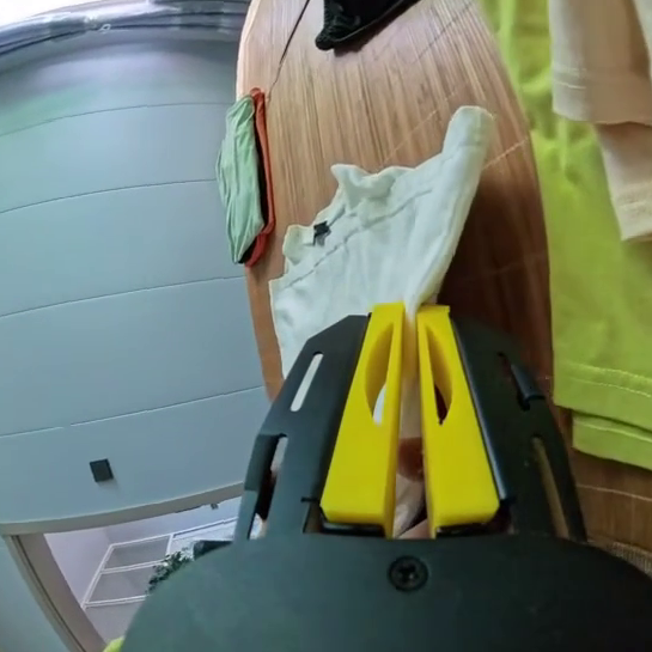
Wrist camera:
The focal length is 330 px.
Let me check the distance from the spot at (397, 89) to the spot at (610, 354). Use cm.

That's roughly 25 cm.

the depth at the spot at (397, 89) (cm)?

Maybe 23 cm.

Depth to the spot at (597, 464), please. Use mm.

About 115 mm.

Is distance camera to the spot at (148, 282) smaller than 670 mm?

no

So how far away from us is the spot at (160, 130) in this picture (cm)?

It's about 146 cm away.

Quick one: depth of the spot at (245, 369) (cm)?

Estimated at 148 cm.

